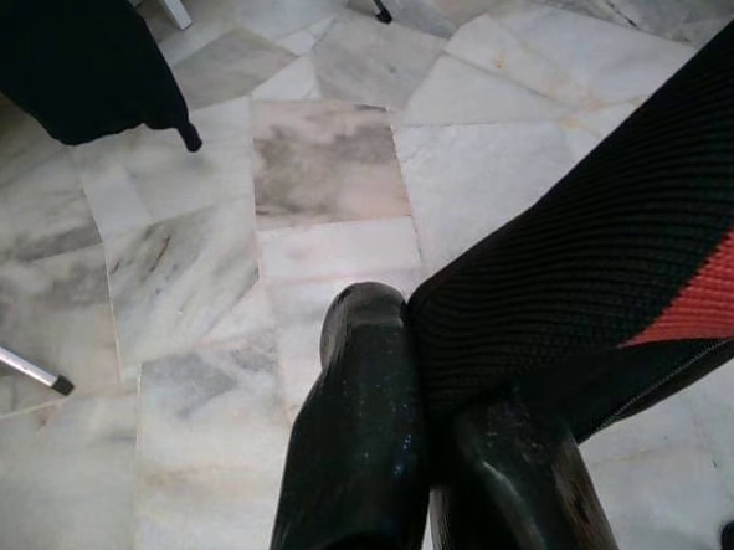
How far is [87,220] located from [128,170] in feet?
0.465

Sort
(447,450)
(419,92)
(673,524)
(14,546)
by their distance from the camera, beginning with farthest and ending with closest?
(419,92) > (14,546) > (673,524) > (447,450)

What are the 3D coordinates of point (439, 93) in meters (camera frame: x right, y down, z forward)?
(0.151, -0.380, 1.048)

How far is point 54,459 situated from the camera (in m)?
0.863

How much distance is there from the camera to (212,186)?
1059 mm

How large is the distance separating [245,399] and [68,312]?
0.432 meters

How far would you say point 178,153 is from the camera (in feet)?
3.693

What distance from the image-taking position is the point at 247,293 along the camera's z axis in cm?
92.7

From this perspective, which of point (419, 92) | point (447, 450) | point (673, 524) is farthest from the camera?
point (419, 92)

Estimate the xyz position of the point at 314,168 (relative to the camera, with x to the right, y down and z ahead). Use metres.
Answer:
(-0.107, -0.217, 1.025)

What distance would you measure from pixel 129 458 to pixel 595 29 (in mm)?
1222

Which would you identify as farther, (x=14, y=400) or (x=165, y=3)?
(x=165, y=3)

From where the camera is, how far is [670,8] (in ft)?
3.388

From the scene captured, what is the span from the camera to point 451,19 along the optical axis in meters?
1.141

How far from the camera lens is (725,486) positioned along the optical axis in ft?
2.215

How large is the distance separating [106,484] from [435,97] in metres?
0.943

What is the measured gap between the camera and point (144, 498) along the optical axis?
2.640 feet

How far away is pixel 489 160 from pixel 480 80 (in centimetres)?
20.9

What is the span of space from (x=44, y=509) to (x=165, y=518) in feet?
0.730

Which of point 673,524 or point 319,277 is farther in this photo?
point 319,277

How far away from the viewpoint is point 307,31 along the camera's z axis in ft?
4.015

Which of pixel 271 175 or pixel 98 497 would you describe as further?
pixel 271 175

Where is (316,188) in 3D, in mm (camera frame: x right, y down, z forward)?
(-102, -173, 1002)
